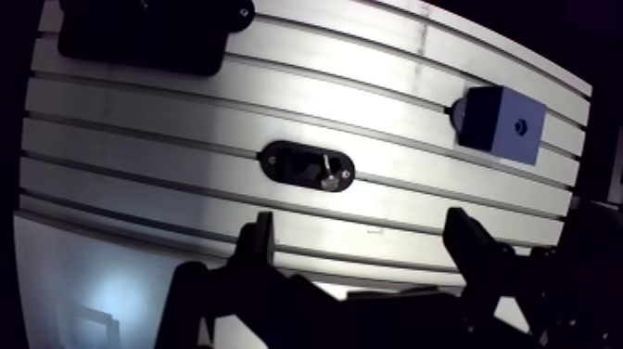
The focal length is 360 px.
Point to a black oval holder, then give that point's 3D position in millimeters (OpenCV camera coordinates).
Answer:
(291,163), at (-7, -15, 373)

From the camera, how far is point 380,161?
0.401 meters

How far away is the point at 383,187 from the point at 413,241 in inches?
3.35

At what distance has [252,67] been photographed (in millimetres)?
367

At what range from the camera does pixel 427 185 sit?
412 millimetres

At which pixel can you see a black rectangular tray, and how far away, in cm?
(139, 36), 33.7 cm

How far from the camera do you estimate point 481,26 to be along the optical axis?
383 millimetres

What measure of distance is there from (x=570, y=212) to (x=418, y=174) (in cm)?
181.9

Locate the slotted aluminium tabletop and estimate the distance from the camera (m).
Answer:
[139,139], 0.367 m

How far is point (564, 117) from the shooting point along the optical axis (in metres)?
0.425

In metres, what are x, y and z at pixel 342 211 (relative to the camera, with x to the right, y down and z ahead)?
(0.051, 0.038, 0.406)

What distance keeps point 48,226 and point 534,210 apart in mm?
668

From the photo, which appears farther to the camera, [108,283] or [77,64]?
[108,283]

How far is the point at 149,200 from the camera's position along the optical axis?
1.248 ft

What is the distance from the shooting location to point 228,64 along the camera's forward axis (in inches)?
14.29

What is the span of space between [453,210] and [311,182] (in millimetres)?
227

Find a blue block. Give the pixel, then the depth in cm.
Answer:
(487, 129), 34.9 cm

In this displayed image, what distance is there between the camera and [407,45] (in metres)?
0.378

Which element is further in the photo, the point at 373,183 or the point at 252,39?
the point at 373,183

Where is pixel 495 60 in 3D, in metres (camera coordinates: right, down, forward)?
(0.256, -0.152, 0.392)
